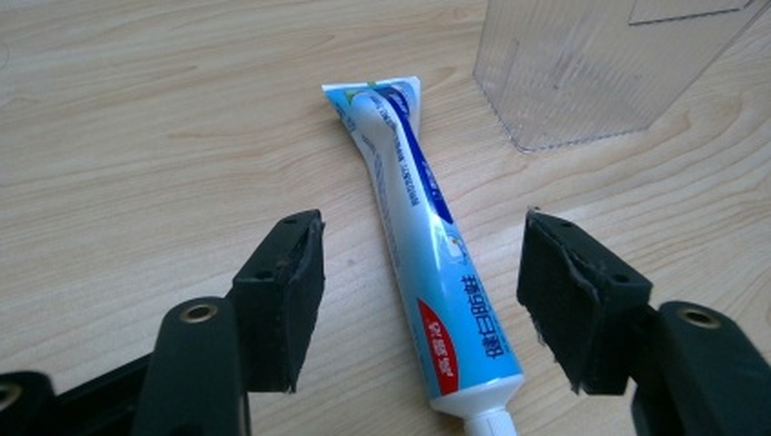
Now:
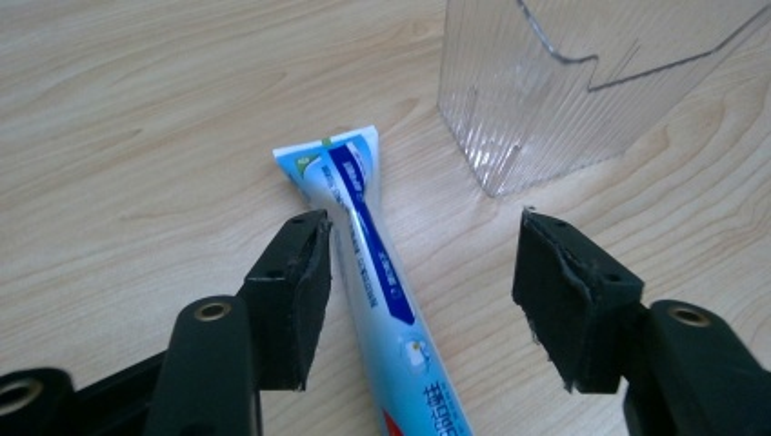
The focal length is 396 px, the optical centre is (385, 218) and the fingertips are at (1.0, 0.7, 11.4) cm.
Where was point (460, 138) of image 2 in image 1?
[494, 102]
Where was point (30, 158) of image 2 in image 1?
[90, 79]
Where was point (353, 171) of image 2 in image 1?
[400, 99]
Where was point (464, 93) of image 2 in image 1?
[500, 64]
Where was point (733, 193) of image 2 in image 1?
[753, 171]
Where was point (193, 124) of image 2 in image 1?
[245, 66]
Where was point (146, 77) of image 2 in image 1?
[205, 26]
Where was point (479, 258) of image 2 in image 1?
[508, 201]
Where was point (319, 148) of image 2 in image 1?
[364, 87]
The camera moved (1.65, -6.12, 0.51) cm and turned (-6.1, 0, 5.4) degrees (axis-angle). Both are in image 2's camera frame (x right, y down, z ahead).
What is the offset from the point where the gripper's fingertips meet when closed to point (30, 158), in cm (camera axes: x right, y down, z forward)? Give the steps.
Match in image 1: (90, 79)
Lens distortion: small
With the camera's turn undone = (90, 79) rotated by (6.1, 0, -5.4) degrees = (64, 60)
Parallax in y = 60 - 158 = -98 px
Pixels from centre = 60 - 218 = -158 px
Depth = (focal length * move down - pixels from centre * move ahead) / parallax = (396 * (-6.12) - (-158) * 0.51) / (-98) = (-2423.52 - (-80.58)) / (-98) = -2342.94 / (-98) = 23.9 cm
Right of the camera ≈ -21.7 cm
Down from the camera ≈ -3.6 cm
Offset = (right, down, depth) - fingertips = (-21.7, -3.6, 23.9) - (1.0, 0.7, 11.4) = (-22.7, -4.3, 12.5) cm
Between the fingers? no
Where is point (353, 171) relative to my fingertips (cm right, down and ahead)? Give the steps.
Match in image 1: (400, 99)
Lens distortion: small
With the camera's turn undone = (400, 99) rotated by (6.1, 0, -5.4) degrees = (387, 50)
Parallax in y = 50 - 171 = -121 px
Pixels from centre = 50 - 218 = -168 px
Depth = (focal length * move down - pixels from centre * move ahead) / parallax = (396 * (-6.12) - (-168) * 0.51) / (-121) = (-2423.52 - (-85.68)) / (-121) = -2337.84 / (-121) = 19.3 cm
Right of the camera = (x - centre x) * depth / focal length = (353 - 385) * 19.3 / 396 = -1.6 cm
Down from the camera = (y - centre y) * depth / focal length = (171 - 218) * 19.3 / 396 = -2.3 cm
Offset = (right, down, depth) - fingertips = (-1.6, -2.3, 19.3) - (1.0, 0.7, 11.4) = (-2.6, -3.0, 7.9) cm
Between the fingers? no
